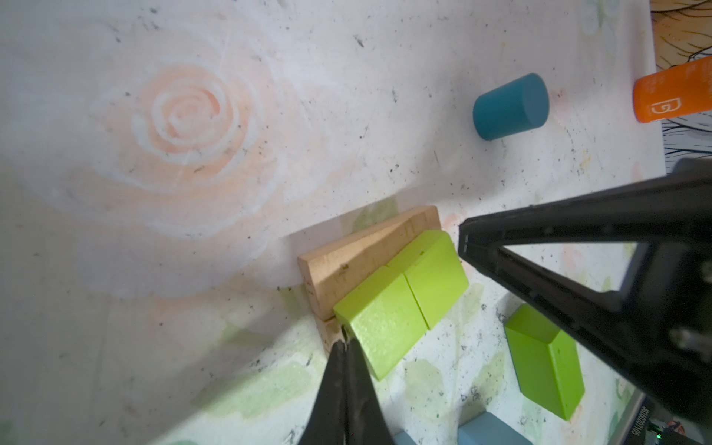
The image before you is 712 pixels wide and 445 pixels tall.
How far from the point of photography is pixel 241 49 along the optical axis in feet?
0.334

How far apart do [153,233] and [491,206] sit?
192mm

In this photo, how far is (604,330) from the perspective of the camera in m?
0.089

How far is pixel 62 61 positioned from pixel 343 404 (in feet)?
0.420

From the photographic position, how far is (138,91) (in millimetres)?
87

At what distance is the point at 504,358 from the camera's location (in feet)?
0.602

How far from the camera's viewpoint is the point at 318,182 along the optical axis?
117 millimetres

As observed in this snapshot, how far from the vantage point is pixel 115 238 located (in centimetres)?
8.4

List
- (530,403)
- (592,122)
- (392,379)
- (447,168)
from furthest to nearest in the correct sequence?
(592,122) > (530,403) > (447,168) > (392,379)

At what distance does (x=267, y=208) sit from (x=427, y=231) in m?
0.075

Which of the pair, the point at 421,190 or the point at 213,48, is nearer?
the point at 213,48

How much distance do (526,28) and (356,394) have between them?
262 mm

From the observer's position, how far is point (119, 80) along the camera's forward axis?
0.084 metres

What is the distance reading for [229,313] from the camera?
100 millimetres

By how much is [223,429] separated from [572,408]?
21.8 cm

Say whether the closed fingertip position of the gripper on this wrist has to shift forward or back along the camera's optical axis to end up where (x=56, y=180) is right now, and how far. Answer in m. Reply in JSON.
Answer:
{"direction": "back", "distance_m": 0.017}

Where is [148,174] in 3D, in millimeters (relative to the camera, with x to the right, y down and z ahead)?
(-70, -13, 88)

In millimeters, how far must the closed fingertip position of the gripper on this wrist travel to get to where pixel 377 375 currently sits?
15

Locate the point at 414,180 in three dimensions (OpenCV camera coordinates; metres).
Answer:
(0.039, -0.018, 0.144)

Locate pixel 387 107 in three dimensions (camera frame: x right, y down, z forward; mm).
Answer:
(22, -54, 135)

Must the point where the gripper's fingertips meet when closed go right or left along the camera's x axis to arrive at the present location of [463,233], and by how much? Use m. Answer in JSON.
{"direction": "right", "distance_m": 0.054}

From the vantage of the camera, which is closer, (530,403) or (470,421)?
(470,421)

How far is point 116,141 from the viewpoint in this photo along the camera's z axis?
0.084 metres

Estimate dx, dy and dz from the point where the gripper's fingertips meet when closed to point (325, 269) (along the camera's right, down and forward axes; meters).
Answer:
(-0.008, -0.030, 0.009)

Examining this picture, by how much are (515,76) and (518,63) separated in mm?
11

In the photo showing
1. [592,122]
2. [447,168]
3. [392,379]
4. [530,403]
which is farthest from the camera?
[592,122]

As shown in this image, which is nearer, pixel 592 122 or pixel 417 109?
pixel 417 109
